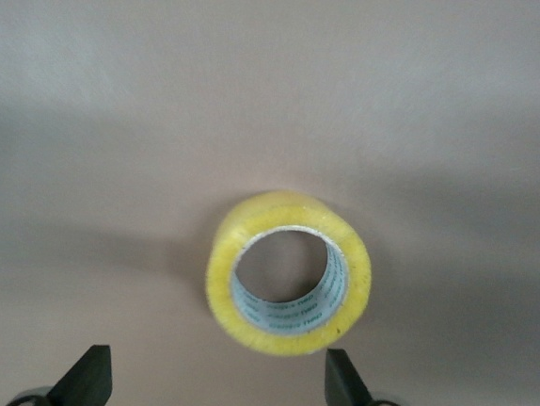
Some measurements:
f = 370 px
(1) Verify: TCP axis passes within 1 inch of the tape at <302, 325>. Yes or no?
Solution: no
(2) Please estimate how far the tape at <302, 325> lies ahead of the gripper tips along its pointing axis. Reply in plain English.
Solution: The forward offset of the tape at <302, 325> from the gripper's fingertips along the gripper's pointing direction is 0.082 meters.
